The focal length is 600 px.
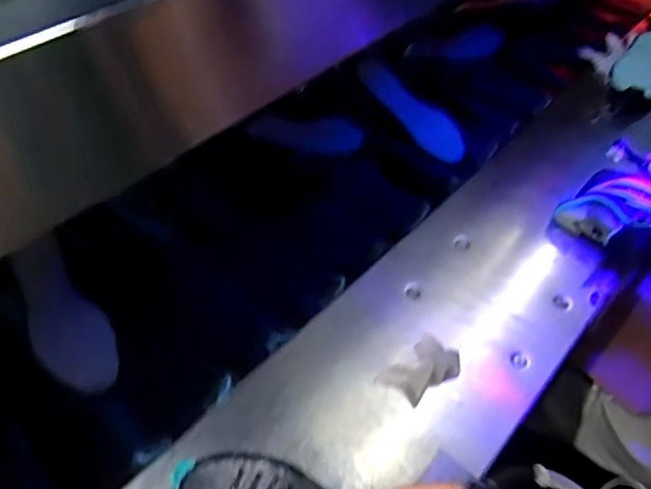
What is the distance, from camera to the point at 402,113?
969 mm

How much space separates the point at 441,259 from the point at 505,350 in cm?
14.9

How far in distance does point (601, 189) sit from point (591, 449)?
371 mm

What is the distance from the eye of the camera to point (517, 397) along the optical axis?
630 mm

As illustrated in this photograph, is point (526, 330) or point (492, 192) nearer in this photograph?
point (526, 330)

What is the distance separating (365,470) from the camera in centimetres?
56.4

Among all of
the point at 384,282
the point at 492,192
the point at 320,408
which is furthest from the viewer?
the point at 492,192

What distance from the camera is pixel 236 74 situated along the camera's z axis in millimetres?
988

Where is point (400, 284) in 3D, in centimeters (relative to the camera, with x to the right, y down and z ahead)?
(9.2, 4.9, 73.4)

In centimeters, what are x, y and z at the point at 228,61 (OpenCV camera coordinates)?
(-15.6, -29.5, 97.1)

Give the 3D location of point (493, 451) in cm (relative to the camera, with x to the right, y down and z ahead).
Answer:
(16.6, 20.4, 58.6)

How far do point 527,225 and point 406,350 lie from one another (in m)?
0.292

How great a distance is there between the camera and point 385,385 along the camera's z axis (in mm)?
632

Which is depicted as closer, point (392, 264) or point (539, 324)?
point (539, 324)

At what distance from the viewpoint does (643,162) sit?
81.5cm

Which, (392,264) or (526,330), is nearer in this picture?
(526,330)

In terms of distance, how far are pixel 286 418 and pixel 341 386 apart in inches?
2.62

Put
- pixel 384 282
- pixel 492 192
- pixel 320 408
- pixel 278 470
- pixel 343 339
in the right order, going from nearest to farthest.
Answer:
1. pixel 278 470
2. pixel 320 408
3. pixel 343 339
4. pixel 384 282
5. pixel 492 192

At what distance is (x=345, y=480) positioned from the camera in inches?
21.95

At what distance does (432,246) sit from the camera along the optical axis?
2.582 ft

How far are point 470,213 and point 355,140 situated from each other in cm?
19.3

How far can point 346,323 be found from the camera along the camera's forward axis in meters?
0.690

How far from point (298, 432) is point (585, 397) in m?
0.464
